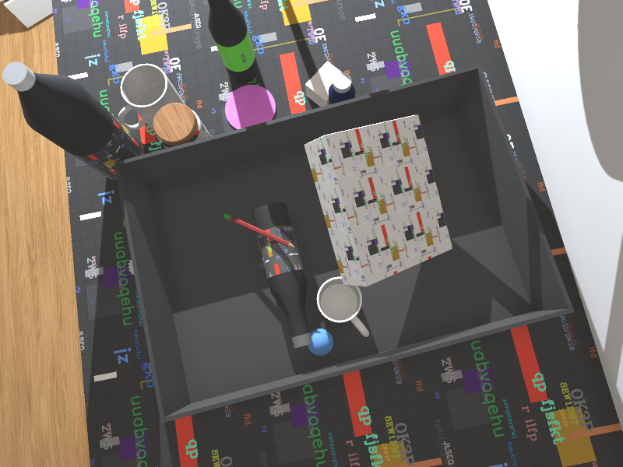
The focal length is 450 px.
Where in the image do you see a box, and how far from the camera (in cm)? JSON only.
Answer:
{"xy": [378, 199], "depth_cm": 64.7}

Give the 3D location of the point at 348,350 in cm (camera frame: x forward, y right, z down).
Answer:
(75.4, 6.2, 19.5)

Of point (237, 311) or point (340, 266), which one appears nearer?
point (340, 266)

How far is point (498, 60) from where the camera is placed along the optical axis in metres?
0.85

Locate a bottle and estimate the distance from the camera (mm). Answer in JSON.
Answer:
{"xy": [72, 119], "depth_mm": 604}

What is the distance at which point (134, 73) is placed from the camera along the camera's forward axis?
78.2 cm

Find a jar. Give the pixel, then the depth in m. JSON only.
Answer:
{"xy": [178, 125], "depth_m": 0.729}

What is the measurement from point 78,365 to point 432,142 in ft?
5.05

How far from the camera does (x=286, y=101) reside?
85.3 centimetres

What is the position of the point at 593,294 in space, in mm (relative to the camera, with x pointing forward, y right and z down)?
(715, 446, 96)

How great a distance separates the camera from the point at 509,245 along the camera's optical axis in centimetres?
77.4

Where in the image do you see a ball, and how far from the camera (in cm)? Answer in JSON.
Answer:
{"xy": [321, 342], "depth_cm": 71.8}

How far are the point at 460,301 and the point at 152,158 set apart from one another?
55.8 cm

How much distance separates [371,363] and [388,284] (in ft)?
0.57

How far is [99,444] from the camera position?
29.44 inches

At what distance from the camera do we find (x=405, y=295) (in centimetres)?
76.7

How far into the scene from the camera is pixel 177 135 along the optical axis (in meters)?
0.73

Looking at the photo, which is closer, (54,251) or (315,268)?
(315,268)

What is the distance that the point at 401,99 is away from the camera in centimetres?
75.1

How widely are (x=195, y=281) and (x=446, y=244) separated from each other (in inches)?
16.83

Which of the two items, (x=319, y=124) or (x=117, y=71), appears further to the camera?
(x=117, y=71)
